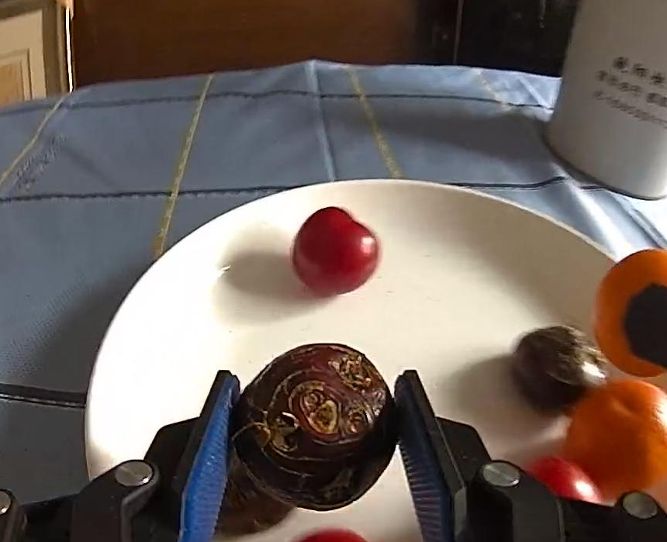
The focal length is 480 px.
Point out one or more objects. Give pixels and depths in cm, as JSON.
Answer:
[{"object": "blue checked tablecloth", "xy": [12, 222], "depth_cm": 27.2}, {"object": "white thermos jug", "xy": [644, 43], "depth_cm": 28.5}, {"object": "dark brown passion fruit", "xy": [314, 435], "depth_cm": 10.2}, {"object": "white plate", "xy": [198, 291], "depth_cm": 20.8}, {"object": "orange", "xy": [623, 439], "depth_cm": 13.5}]

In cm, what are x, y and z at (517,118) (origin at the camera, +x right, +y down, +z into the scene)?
(18.8, -15.4, 44.3)

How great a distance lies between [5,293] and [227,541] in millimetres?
191

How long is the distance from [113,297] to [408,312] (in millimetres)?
152

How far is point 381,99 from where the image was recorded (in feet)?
1.473

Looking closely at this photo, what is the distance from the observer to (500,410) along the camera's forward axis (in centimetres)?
18.9

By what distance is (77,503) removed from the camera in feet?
0.209

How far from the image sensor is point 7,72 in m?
0.804

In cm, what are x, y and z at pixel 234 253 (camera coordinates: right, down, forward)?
(-4.7, -0.8, 22.6)

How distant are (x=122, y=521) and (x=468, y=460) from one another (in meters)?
0.063

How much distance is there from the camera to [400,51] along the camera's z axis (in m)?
1.036

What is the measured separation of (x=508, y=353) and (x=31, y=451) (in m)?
0.219

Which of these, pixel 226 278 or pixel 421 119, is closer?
pixel 226 278

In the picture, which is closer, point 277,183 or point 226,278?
point 226,278

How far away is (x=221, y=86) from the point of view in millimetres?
450

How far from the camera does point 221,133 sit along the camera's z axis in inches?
14.71

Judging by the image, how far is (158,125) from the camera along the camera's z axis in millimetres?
384

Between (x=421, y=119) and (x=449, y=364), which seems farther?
(x=421, y=119)
